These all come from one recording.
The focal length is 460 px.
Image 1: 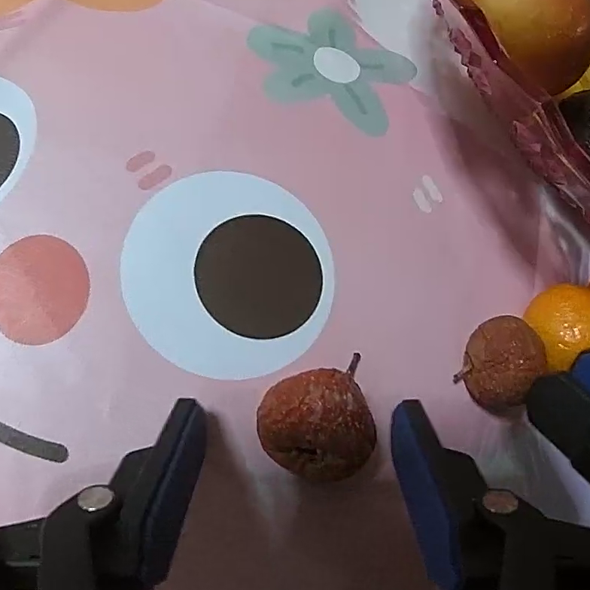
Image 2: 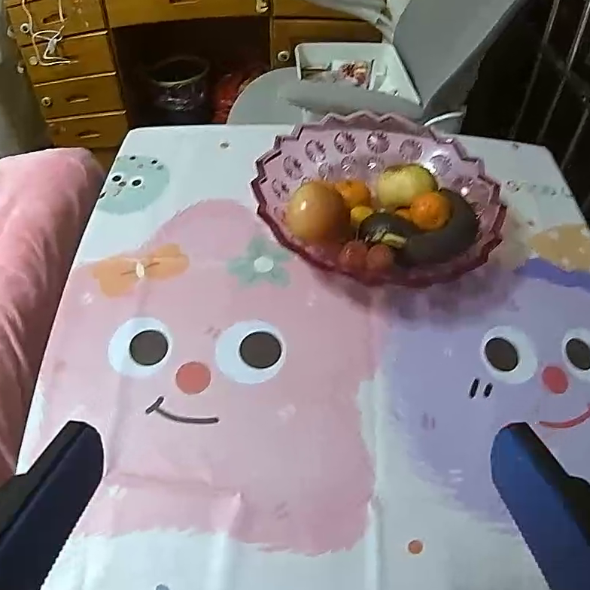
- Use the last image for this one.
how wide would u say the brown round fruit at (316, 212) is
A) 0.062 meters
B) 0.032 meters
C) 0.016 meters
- A
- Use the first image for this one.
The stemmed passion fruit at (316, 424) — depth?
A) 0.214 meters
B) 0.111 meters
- B
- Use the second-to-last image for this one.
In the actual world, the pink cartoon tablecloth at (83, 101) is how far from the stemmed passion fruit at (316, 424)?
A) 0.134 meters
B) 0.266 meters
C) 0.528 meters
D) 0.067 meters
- A
